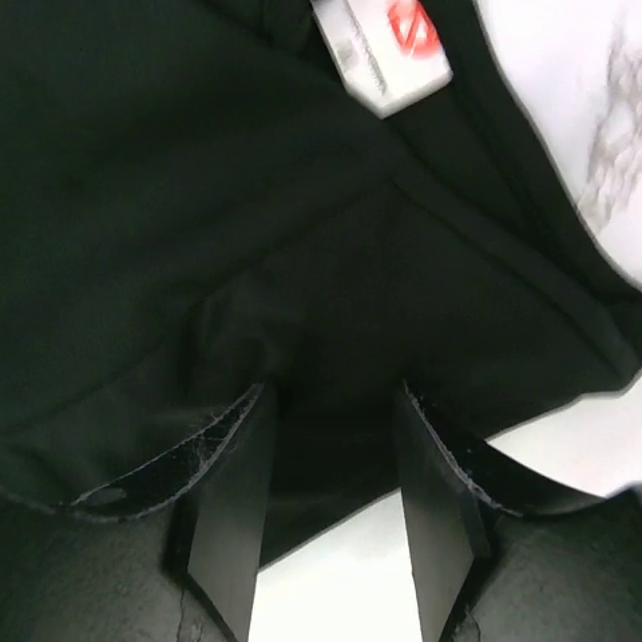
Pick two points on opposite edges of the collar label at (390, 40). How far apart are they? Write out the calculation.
Physical size ≈ 2.4 cm
Edge pixels: (336, 65), (429, 23)
Apparent size = √((429 - 336)² + (65 - 23)²) = 102 px
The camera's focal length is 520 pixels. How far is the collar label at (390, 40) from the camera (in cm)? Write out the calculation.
Depth = focal length × physical size / apparent size = 520 × 2.4 / 102 = 12.2 cm
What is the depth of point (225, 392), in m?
0.149
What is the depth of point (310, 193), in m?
0.133
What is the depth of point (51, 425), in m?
0.149
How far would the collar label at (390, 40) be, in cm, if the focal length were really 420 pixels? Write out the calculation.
Depth = focal length × physical size / apparent size = 420 × 2.4 / 102 = 9.9 cm
